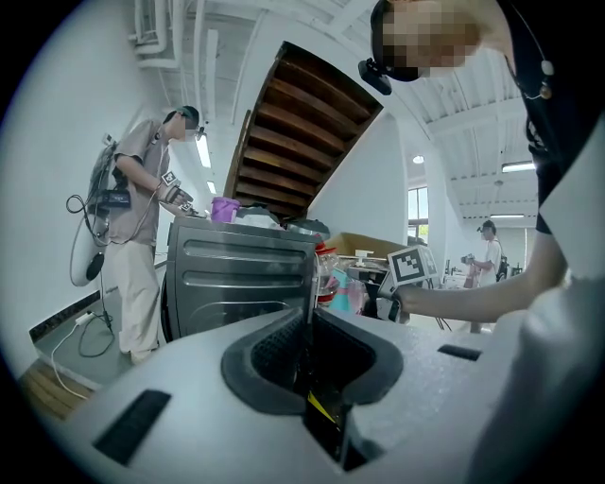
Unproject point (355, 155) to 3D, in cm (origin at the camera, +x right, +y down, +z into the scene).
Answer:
(67.2, -111.0, 163.4)

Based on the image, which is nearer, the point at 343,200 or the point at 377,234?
the point at 377,234

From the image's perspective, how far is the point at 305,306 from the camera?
550mm

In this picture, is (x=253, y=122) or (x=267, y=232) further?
(x=253, y=122)

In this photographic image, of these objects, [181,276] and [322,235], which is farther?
[322,235]

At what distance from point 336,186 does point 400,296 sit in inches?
75.54

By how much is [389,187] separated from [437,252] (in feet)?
3.45

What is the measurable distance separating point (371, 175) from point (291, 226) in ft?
3.54

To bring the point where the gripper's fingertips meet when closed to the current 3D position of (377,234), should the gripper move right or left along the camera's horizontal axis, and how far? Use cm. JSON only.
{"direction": "right", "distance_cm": 72.6}

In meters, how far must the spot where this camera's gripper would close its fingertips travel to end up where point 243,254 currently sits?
0.37

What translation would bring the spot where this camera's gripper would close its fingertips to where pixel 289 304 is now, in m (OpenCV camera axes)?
(-0.063, 0.191, 0.403)

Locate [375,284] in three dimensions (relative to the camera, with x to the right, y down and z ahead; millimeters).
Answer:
(157, 95, 287)

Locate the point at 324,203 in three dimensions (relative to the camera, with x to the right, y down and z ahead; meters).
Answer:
(0.314, -0.567, 2.126)

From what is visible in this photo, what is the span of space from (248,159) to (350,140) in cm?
130.1

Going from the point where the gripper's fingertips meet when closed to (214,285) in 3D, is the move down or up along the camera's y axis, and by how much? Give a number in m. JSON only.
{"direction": "down", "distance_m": 0.085}

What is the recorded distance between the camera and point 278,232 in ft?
1.58

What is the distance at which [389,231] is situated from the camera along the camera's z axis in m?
1.22

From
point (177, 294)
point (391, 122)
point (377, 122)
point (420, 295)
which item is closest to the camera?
point (420, 295)

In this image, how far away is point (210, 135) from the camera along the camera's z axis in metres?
1.68

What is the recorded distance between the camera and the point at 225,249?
40.0 centimetres

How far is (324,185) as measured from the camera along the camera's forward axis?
2.15m

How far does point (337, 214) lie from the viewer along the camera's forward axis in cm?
187.3

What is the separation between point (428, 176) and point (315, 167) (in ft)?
5.32

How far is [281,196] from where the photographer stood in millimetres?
2138

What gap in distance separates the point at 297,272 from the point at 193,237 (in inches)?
14.35

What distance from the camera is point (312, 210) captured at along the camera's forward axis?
2403 millimetres

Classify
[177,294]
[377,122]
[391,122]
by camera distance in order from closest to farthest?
[177,294] < [391,122] < [377,122]
